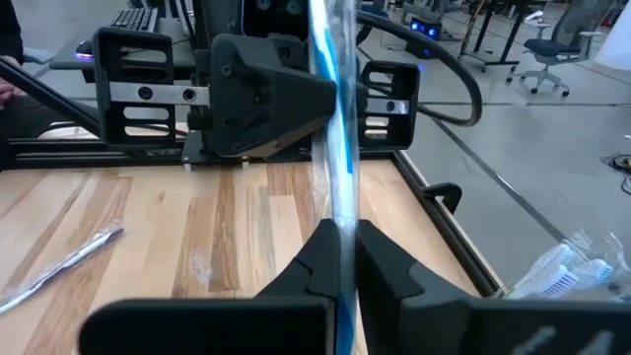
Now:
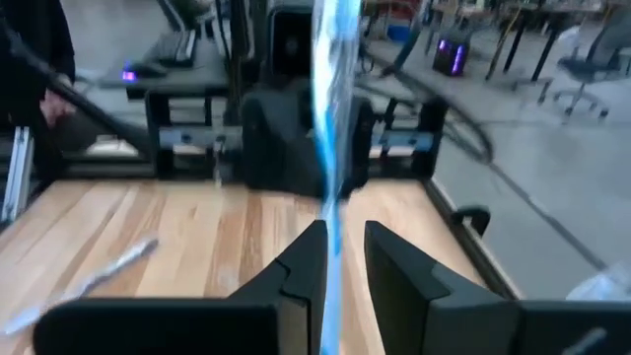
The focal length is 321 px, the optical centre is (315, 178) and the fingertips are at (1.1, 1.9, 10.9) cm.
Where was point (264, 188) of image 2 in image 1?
[237, 167]
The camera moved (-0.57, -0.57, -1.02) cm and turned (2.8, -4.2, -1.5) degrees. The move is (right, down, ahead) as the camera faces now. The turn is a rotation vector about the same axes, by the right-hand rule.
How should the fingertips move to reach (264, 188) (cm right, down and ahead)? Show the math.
Same point in image 1: (237, 167)
Lens distortion: small
Without the rotation = (237, 167) rotated by (-2.8, 4.2, 1.5) degrees = (262, 181)
Shift in y = 181 - 188 = -7 px, too small to triangulate
Estimated depth: about 18.5 cm
Right of the camera = (x - centre x) * depth / focal length = (264 - 315) * 18.5 / 321 = -2.9 cm
Down from the camera = (y - centre y) * depth / focal length = (188 - 178) * 18.5 / 321 = 0.6 cm
Offset = (right, down, depth) - fingertips = (-2.9, 0.6, 18.5) - (1.1, 1.9, 10.9) = (-4.0, -1.3, 7.6) cm
Between the fingers? no
